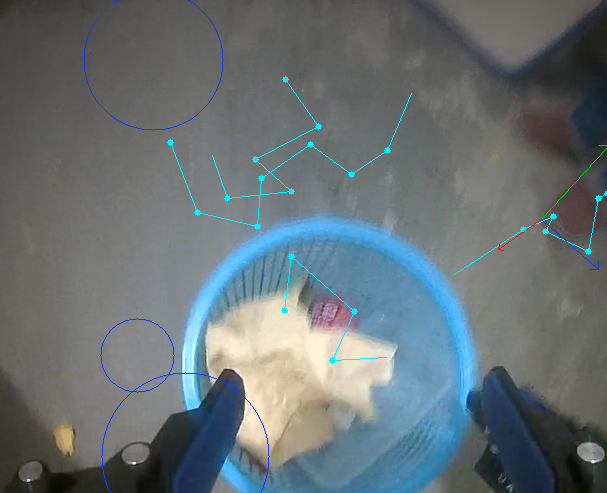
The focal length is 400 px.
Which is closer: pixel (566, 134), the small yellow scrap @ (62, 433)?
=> The closer one is the small yellow scrap @ (62, 433).
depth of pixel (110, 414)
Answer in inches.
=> I'd say 17 in.
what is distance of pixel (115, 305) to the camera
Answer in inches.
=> 19 in or so.
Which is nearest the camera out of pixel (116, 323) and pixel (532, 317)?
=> Pretty sure it's pixel (116, 323).
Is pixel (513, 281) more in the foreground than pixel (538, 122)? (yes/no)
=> Yes
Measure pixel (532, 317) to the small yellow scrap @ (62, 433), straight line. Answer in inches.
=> approx 30 in
